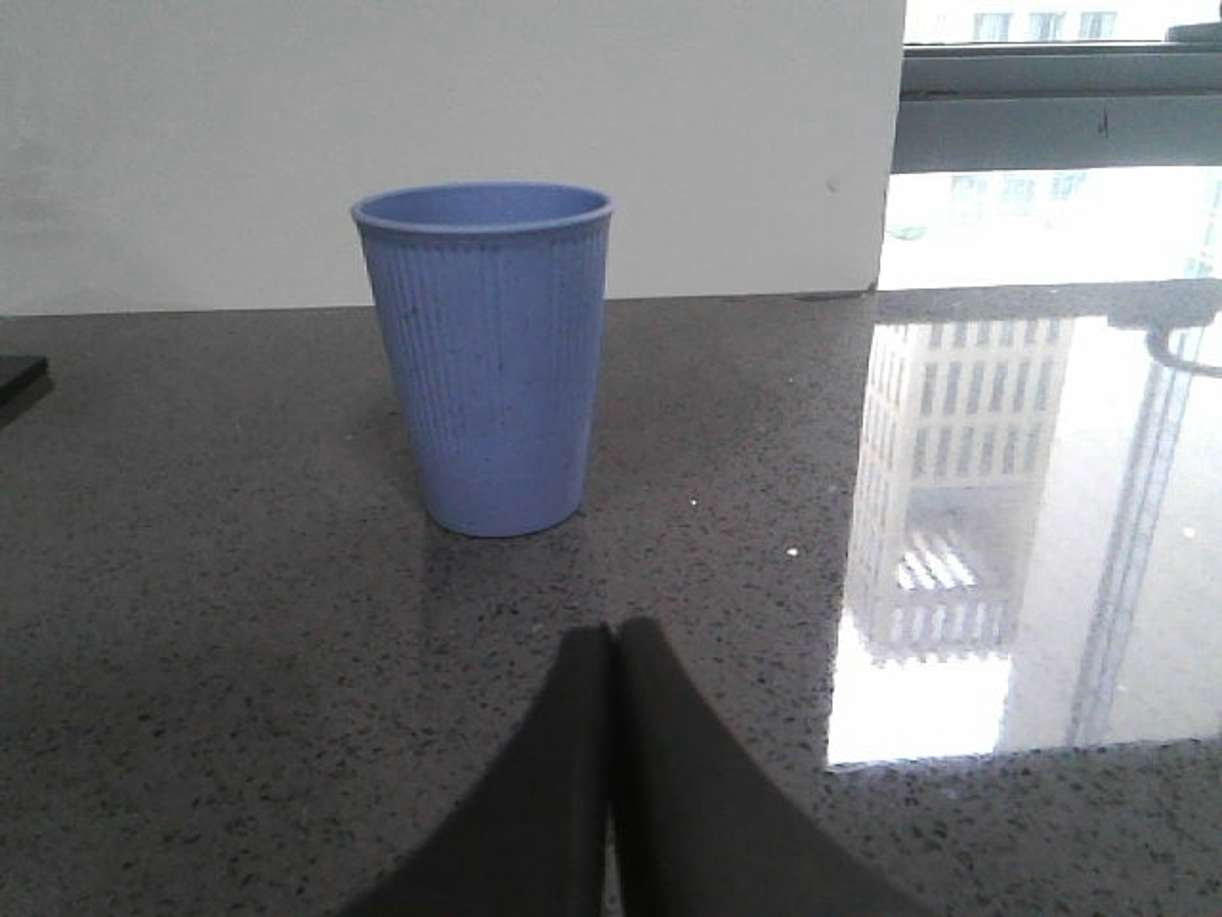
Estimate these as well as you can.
**Question:** how long the pale-blue ribbed cup located at column 485, row 268 is? Answer in centimetres. Just the number.
**Answer:** 12.3

**Question:** check: width of the pale-blue ribbed cup located at column 485, row 268 < 3 cm? Write 1 for yes and 0 for no.
**Answer:** 0

**Question:** What's the camera's distance to the pale-blue ribbed cup located at column 485, row 268? Answer in centimetres. Just the number.
**Answer:** 26.4

